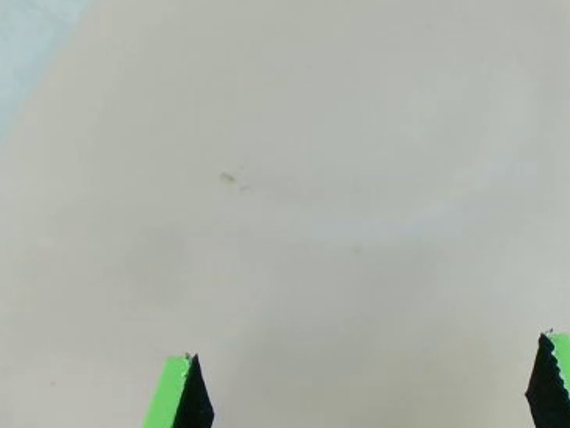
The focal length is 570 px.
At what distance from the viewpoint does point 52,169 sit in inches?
15.35

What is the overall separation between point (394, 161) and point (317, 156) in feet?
0.156

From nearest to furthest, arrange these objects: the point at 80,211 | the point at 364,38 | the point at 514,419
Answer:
the point at 514,419, the point at 364,38, the point at 80,211

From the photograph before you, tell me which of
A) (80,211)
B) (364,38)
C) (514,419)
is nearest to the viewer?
(514,419)

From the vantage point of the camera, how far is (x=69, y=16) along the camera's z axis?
1.434m

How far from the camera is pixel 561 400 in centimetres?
10.6

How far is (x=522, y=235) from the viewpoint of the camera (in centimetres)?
32.2

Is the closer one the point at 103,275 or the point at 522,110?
the point at 522,110

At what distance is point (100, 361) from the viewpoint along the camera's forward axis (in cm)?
37.1

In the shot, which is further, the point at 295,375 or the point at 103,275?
the point at 103,275

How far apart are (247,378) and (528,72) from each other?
0.264 m

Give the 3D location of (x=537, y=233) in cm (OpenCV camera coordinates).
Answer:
(15.3, 1.2, 32.0)

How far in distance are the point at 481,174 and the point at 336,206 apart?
0.092m

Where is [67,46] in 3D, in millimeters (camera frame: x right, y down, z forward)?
(-166, -126, 396)

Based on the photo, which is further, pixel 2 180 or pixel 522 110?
pixel 2 180

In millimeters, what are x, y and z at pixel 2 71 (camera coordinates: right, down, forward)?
(-821, -408, 1465)

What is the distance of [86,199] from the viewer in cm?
38.2

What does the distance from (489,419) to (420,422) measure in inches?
1.69

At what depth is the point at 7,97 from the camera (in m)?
1.454

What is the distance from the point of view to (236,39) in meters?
0.368

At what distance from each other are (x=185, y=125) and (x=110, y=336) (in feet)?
0.496

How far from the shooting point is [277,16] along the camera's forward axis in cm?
36.4

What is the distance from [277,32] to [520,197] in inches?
7.46
